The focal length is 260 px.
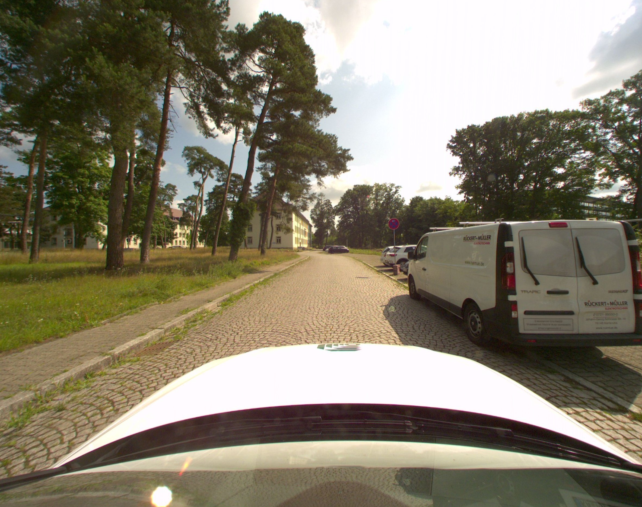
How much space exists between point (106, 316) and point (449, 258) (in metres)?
7.04

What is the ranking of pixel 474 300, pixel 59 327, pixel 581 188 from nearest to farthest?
pixel 474 300
pixel 59 327
pixel 581 188

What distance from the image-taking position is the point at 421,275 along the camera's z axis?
6.73 meters

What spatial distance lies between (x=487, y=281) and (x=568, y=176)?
2380 inches

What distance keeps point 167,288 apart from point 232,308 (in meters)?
2.78

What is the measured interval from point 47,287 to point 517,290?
478 inches

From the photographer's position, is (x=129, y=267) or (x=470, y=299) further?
(x=129, y=267)

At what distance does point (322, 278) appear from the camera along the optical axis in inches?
487

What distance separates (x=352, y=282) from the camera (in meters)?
11.0

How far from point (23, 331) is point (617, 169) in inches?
2264

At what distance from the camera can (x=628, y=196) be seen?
3569 cm

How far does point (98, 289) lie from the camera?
28.5ft

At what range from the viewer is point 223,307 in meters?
7.44

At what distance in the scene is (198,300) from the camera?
24.9ft

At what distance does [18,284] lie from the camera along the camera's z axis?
1002cm

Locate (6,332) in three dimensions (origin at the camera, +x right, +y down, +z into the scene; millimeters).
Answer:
(-5066, 1261, 4616)

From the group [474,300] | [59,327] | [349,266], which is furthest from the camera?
[349,266]

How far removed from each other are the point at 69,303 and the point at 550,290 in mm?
9610

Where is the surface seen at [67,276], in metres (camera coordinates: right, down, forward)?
(-10.58, 0.95, 11.70)

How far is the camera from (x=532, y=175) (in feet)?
154

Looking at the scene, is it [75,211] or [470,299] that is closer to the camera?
[470,299]

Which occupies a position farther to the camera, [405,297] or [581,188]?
[581,188]

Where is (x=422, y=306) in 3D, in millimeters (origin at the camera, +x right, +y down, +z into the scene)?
(2634, 1346, 6671)
